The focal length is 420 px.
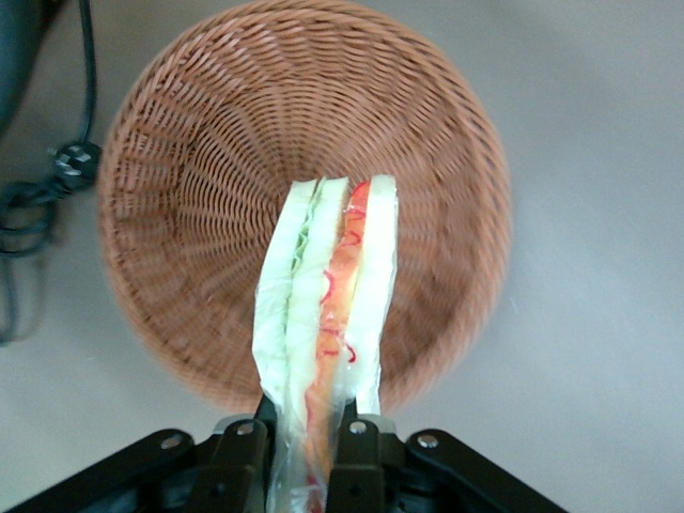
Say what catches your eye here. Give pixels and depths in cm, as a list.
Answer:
- reddish-brown basket (203, 159): 32.8 cm

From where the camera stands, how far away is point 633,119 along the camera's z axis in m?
0.284

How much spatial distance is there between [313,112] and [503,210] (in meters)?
0.155

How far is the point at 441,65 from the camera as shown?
0.824 ft

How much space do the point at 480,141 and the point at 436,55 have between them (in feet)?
0.194

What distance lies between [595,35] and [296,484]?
0.330 m

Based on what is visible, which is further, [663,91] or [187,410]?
[187,410]

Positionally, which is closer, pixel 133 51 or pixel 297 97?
pixel 297 97

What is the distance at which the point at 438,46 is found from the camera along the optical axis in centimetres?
30.1

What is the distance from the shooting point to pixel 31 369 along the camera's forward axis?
40.5cm

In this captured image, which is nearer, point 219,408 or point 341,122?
point 341,122

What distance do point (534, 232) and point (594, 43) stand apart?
13.4cm

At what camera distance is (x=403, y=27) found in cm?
25.4

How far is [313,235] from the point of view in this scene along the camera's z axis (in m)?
0.166

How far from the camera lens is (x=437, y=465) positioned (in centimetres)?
9.9

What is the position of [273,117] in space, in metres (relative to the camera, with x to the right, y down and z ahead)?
(-0.055, -0.111, 0.316)

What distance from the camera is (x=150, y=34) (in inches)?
13.37

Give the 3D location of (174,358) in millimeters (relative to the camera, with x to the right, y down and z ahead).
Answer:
(-129, 73, 314)
